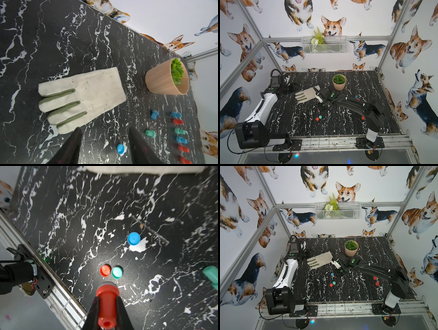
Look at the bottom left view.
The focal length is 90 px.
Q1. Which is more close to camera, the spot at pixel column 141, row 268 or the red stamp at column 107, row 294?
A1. red stamp at column 107, row 294

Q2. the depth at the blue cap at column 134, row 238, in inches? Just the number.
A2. 7.8

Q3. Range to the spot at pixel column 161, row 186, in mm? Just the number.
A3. 179

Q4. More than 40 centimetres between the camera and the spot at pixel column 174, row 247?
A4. no

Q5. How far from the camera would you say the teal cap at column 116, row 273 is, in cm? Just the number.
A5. 21.5

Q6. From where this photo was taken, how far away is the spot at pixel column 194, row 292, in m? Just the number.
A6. 0.169

